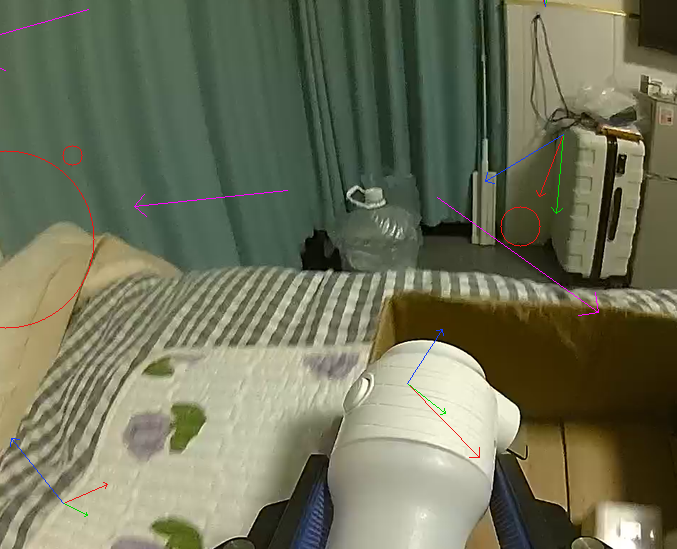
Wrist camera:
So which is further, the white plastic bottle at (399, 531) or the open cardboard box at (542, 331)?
The open cardboard box
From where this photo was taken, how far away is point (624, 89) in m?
1.47 m
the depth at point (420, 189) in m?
2.13 m
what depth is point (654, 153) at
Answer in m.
1.26 m
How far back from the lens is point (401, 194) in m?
1.94 m
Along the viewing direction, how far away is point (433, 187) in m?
2.09 m
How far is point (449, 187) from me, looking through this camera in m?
2.09 m
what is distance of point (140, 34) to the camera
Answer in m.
1.03 m
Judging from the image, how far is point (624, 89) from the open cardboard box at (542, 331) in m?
1.85 m
